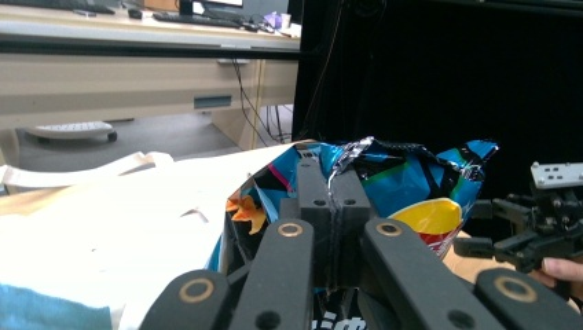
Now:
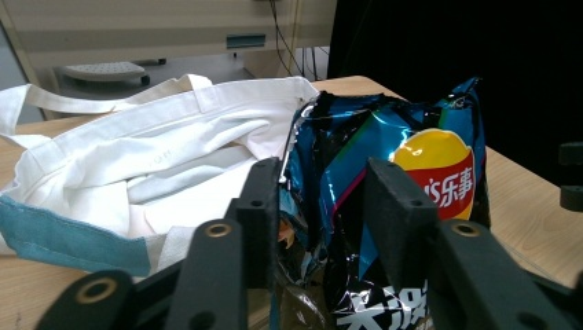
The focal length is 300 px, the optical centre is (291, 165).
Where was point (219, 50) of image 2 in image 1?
[187, 109]
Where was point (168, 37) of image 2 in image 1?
[137, 99]
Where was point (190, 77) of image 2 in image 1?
[154, 157]
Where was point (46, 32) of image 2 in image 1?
[13, 96]
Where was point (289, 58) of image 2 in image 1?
[254, 116]
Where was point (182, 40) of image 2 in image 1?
[151, 101]
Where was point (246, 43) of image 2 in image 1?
[213, 103]
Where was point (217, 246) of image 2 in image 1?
on the gripper
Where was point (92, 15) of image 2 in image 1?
[63, 81]
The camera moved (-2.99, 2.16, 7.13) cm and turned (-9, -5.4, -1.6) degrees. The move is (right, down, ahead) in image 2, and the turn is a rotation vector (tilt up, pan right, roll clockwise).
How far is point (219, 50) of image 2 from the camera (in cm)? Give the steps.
Same point in image 1: (187, 109)
Lens distortion: small
Without the rotation = (187, 109) rotated by (9, 5.4, 1.6) degrees = (216, 58)
Shift in y = 58 - 50 = 8 px, too small to triangulate
Estimated depth ~ 145.3 cm
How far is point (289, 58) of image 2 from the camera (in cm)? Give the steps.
Same point in image 1: (254, 116)
Lens distortion: small
Without the rotation = (254, 116) rotated by (9, 5.4, 1.6) degrees = (284, 66)
Shift in y = 66 - 58 = 8 px, too small to triangulate
Estimated depth ~ 166.8 cm
